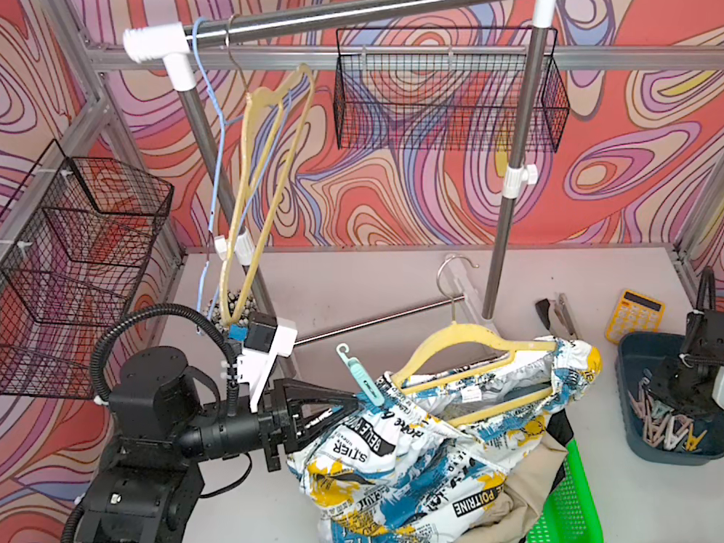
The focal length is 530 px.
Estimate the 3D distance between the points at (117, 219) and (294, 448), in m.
0.71
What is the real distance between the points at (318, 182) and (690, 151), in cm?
76.6
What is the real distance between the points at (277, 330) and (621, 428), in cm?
68.7
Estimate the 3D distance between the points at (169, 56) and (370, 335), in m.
0.64
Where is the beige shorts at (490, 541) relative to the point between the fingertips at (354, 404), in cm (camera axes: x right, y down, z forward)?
16.9, 21.3, 14.7
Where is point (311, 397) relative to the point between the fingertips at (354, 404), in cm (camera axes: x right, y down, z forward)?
-4.1, -1.3, -3.0
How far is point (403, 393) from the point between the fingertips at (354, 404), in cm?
5.8
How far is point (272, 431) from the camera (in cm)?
50.5
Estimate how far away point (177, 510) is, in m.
0.46
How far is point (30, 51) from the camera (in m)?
0.80
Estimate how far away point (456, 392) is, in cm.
64.0
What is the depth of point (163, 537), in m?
0.45
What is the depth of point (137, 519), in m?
0.45
